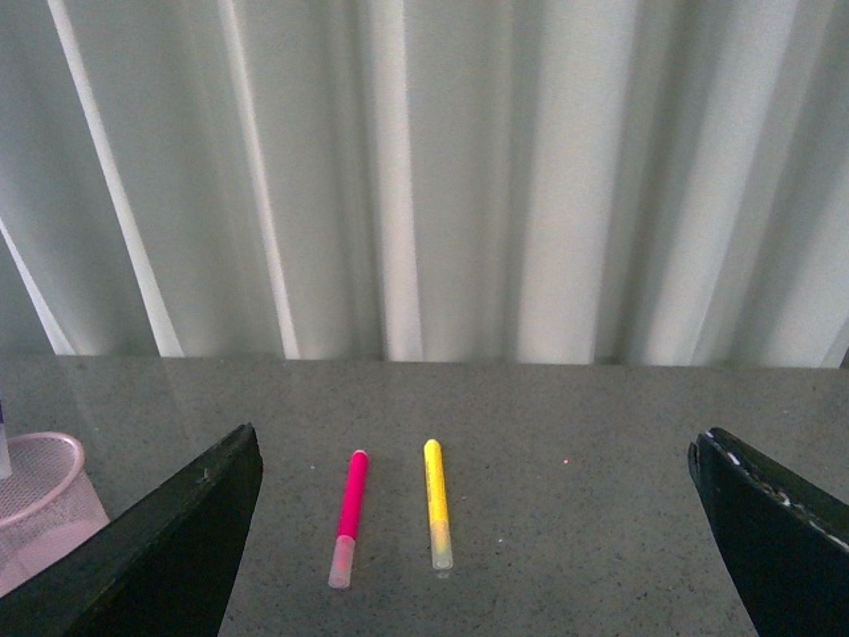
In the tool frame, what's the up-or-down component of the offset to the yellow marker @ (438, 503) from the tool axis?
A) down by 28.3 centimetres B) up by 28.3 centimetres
A)

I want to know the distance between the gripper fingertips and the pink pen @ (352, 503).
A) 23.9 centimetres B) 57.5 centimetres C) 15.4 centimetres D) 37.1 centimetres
D)

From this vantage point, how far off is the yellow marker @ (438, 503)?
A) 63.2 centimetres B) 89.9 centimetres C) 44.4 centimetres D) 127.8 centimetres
C)

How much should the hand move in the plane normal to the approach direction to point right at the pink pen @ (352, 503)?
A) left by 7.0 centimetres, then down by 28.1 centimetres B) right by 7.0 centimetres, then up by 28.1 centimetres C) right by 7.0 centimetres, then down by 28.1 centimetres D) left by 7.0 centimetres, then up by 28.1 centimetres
A)

